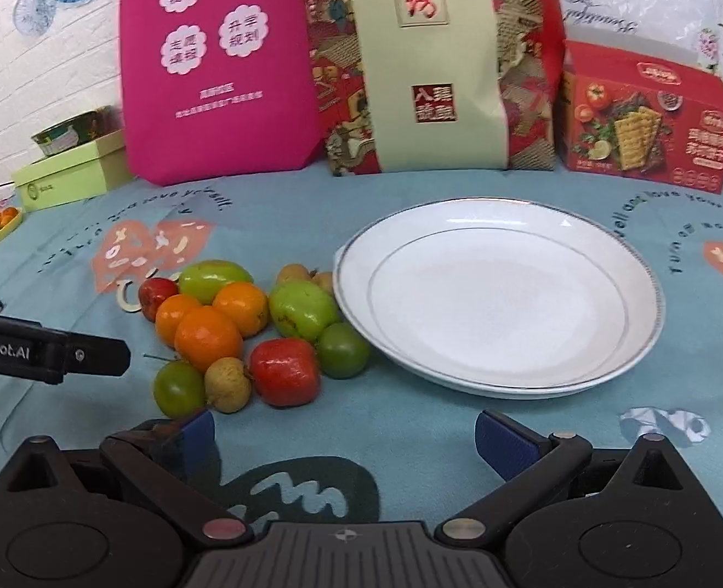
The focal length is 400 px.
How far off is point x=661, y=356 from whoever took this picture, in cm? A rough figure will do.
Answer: 19
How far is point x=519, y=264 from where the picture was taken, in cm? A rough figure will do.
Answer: 27
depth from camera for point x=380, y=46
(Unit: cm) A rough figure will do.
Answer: 35
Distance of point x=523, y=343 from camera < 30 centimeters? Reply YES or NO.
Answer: YES
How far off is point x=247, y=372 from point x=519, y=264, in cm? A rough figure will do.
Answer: 19
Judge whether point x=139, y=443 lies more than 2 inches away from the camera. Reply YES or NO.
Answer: YES
